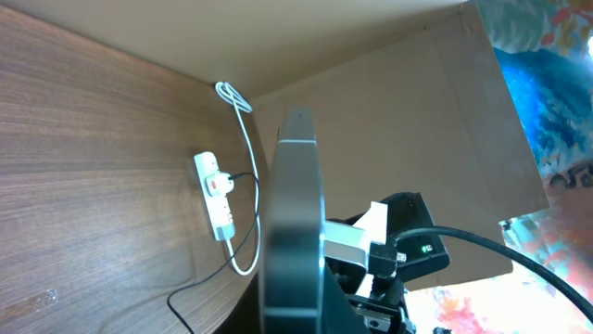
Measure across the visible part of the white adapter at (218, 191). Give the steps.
Physical size: about 20.4 cm
Edges: (208, 151), (231, 237)
Size in the image = sqrt((231 - 208)^2 + (237 - 151)^2) = 89 px
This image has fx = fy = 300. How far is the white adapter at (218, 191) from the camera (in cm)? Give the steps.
Distance = focal length * physical size / size in the image = 300 * 20.4 / 89 = 68.8 cm
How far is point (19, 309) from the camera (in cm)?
31.7
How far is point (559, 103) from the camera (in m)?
1.918
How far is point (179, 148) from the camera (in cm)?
63.7
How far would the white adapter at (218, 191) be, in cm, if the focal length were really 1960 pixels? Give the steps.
Distance = focal length * physical size / size in the image = 1960 * 20.4 / 89 = 449.3 cm
